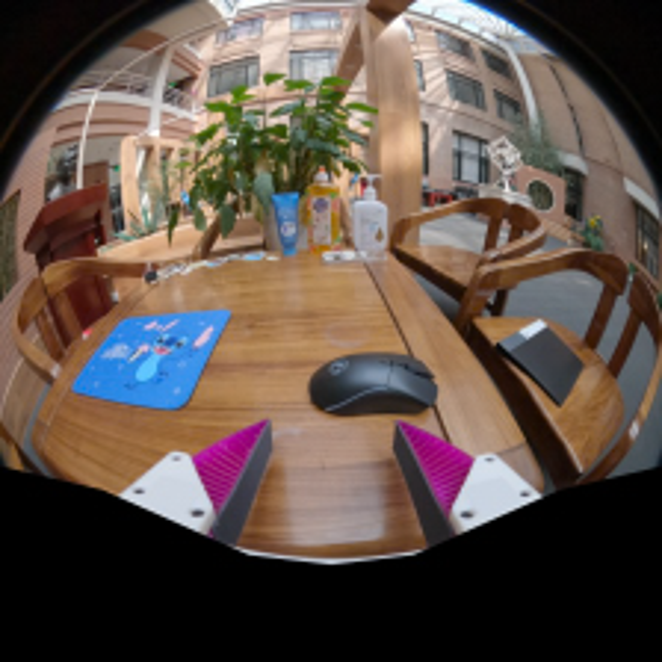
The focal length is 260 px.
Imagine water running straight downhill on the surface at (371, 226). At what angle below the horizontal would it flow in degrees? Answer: About 90°.
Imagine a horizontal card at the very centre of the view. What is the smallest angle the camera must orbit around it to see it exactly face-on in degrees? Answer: About 56°.
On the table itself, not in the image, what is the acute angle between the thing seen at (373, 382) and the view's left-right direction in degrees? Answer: About 2°.
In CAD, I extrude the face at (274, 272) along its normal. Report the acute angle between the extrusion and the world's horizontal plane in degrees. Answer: About 90°.
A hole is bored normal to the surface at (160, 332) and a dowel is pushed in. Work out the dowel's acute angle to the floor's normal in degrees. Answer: About 0°.
